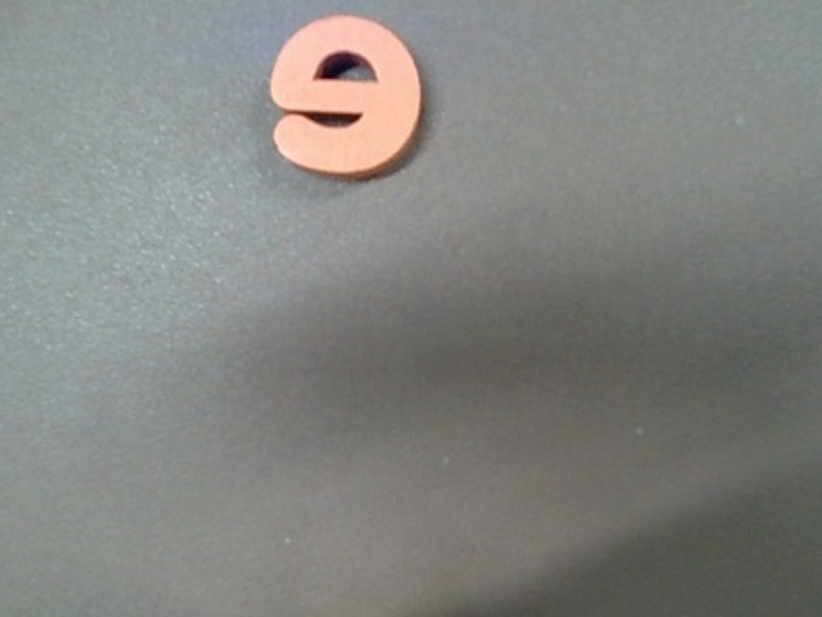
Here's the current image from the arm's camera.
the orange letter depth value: 13.5 centimetres
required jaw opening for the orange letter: 2.6 centimetres
